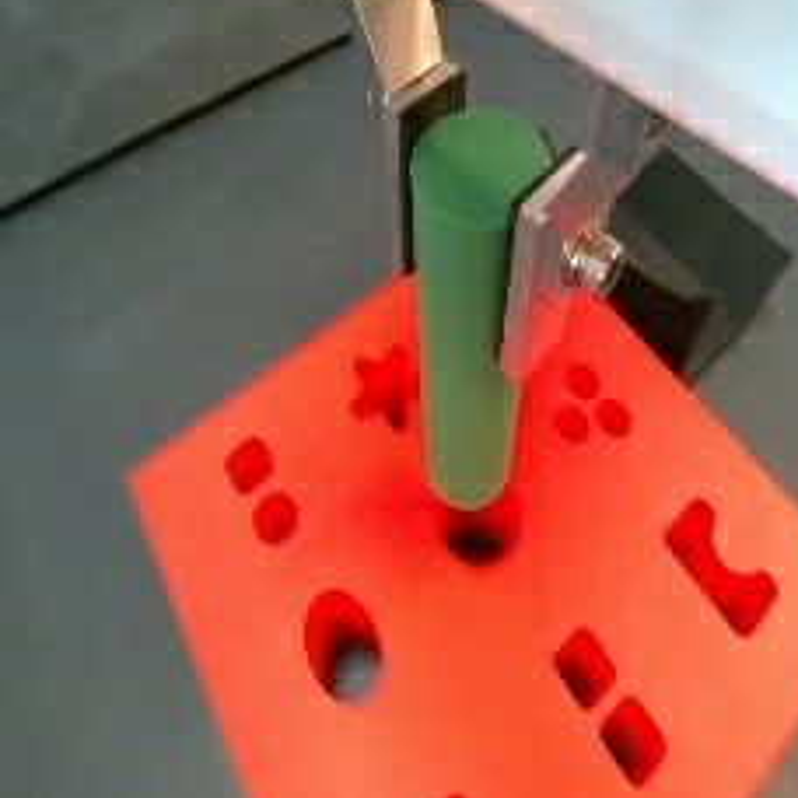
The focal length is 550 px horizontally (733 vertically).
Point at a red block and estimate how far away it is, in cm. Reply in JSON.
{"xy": [621, 649], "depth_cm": 20.9}
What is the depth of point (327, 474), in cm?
24.2
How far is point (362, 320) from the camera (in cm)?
27.9
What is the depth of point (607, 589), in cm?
21.8
